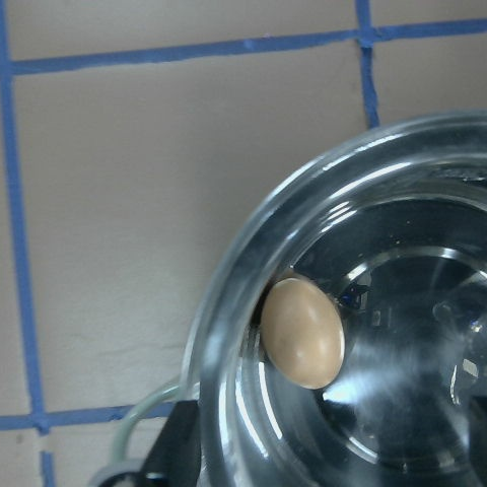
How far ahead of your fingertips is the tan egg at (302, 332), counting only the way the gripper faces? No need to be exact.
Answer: The tan egg at (302, 332) is 9 centimetres ahead.
